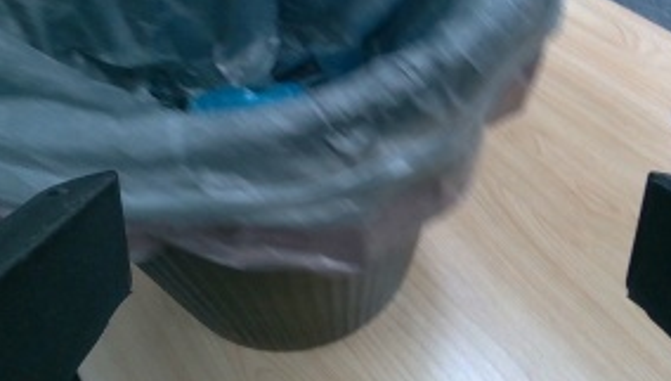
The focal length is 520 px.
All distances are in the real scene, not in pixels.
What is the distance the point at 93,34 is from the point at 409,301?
27.0cm

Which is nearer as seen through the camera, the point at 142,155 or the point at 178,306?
the point at 142,155

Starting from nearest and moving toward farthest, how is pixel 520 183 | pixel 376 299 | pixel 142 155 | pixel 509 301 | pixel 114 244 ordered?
pixel 114 244 → pixel 142 155 → pixel 376 299 → pixel 509 301 → pixel 520 183

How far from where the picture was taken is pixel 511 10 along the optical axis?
151mm

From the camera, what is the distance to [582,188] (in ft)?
1.365

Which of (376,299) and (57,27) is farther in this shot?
(376,299)

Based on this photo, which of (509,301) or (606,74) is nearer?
(509,301)

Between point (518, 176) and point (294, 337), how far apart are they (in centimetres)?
22.6

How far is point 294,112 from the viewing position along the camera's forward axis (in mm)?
136

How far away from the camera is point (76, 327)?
0.238 ft

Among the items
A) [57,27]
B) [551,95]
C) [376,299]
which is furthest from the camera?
[551,95]

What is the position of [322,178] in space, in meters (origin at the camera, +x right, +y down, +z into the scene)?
(-0.004, -0.004, 0.144)

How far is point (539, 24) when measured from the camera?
6.40 inches

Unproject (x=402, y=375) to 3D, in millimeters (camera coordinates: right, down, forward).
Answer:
(45, 122, 349)

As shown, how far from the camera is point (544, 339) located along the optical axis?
35.6cm

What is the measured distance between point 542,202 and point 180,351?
0.966 feet

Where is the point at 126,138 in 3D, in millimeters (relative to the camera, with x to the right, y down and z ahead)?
(-58, -14, 140)

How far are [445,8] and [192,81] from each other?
0.188m

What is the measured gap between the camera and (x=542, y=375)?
0.344 m

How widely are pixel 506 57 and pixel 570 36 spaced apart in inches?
16.21

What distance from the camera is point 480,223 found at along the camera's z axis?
403mm

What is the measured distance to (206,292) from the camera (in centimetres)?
26.5

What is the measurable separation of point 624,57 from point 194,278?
17.86 inches
